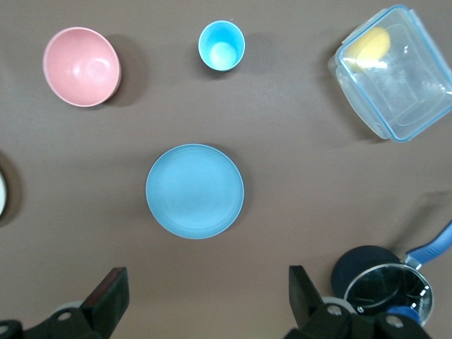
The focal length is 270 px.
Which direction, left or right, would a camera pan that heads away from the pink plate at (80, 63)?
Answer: right
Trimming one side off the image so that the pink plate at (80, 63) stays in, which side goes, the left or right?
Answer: right
